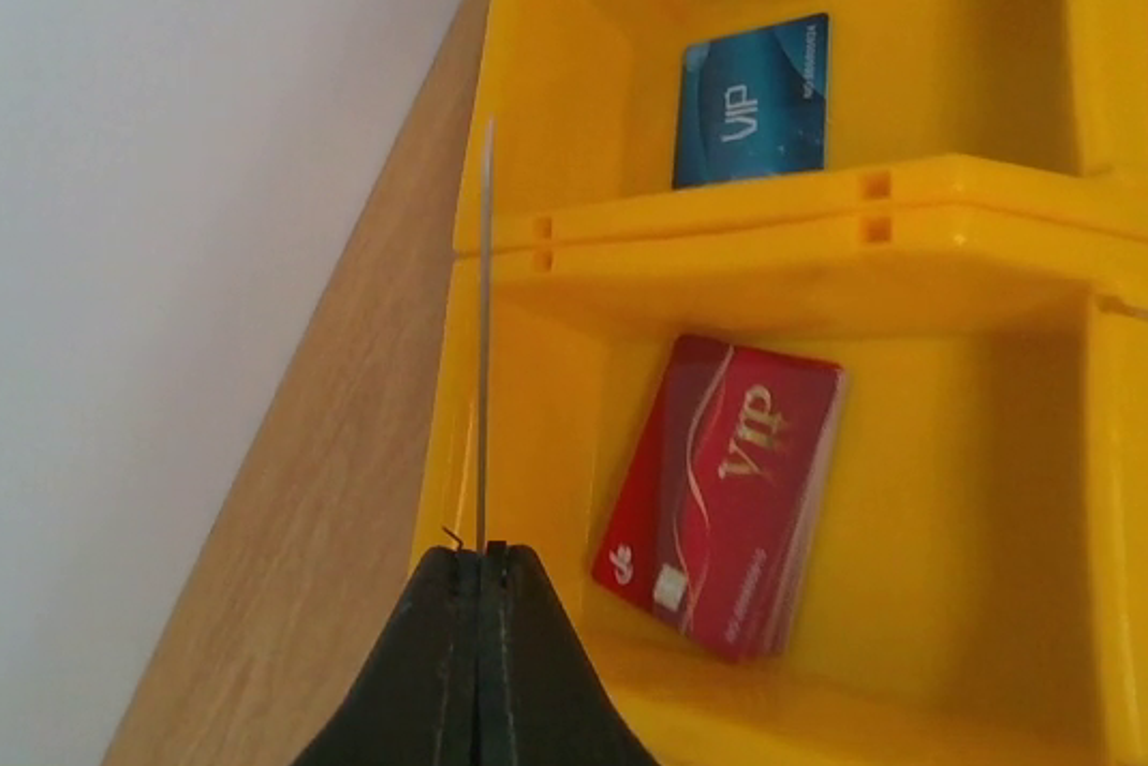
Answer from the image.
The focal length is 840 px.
The span of the red card at 722,490 along its longest direction is 3.4 in.
A gripper closing on the red card at 722,490 needs an opening of about 2.3 in.
Comparing the red card at 722,490 with the blue card at 754,104, the object at greater depth is the blue card.
